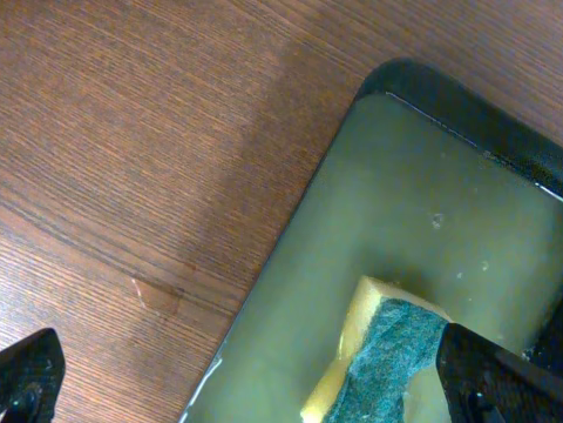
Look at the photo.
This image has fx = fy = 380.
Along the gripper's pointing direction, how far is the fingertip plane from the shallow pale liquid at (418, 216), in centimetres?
13
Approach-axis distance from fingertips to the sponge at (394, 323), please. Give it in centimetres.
9
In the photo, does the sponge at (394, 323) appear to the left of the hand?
no
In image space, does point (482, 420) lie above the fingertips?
no
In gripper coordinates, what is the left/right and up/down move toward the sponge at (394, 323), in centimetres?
right: 8 and down: 7
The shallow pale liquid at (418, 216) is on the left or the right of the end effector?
right
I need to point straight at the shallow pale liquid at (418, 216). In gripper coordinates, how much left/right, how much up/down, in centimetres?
right: 10 and down: 3
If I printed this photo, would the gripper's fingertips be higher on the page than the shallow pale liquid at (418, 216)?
no
